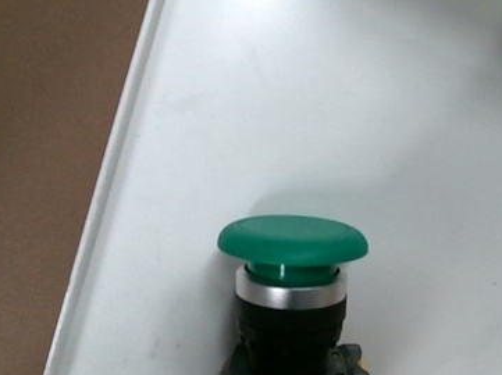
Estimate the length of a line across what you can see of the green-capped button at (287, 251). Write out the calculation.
True span ≈ 3.5 cm
Opposite edges: (223, 251), (366, 251)
Apparent span = 366 − 223 = 143 px
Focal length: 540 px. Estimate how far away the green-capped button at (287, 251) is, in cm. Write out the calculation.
Distance = focal length × true span ÷ apparent span = 540 × 3.5 ÷ 143 = 13.2 cm
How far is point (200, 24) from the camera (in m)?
0.17
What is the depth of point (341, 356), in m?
0.14
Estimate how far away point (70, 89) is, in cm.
22.6
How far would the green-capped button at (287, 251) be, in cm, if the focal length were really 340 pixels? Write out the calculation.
Distance = focal length × true span ÷ apparent span = 340 × 3.5 ÷ 143 = 8.3 cm
